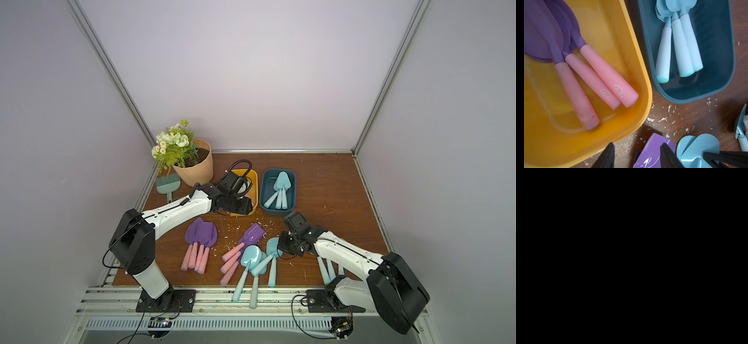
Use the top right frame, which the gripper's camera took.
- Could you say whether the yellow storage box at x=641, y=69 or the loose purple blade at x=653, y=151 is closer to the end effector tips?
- The yellow storage box.
